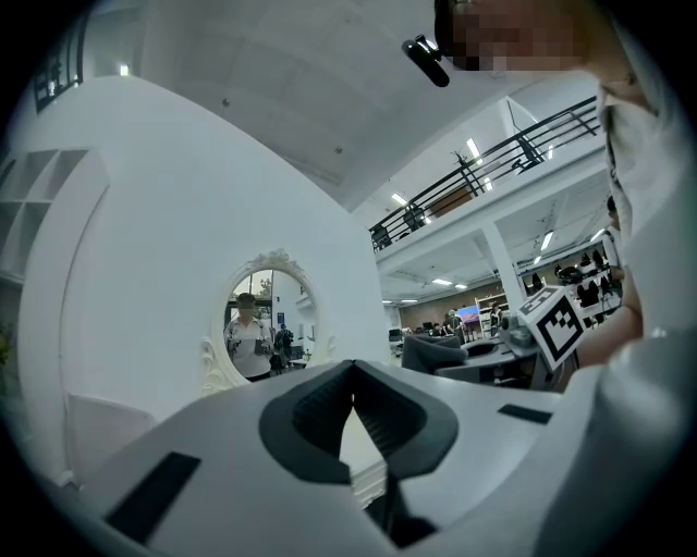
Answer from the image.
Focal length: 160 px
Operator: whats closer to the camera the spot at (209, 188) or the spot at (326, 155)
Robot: spot at (209, 188)
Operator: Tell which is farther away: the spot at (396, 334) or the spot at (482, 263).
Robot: spot at (396, 334)
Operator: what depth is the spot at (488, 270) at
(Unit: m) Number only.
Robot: 4.13
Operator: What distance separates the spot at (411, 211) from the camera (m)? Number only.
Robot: 3.12
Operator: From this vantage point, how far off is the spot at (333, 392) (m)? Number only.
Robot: 0.09
